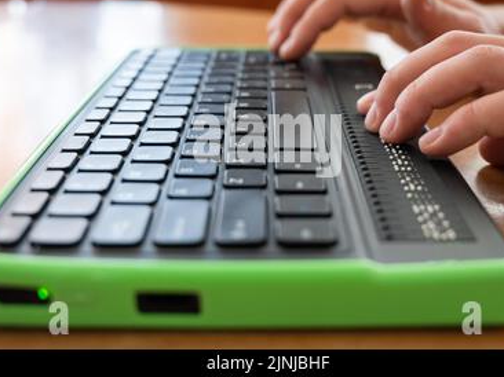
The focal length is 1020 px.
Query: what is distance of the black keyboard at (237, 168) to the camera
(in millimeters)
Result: 338 mm
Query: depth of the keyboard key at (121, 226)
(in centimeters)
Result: 30.1 cm
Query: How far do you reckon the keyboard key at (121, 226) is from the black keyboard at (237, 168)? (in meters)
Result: 0.052 m
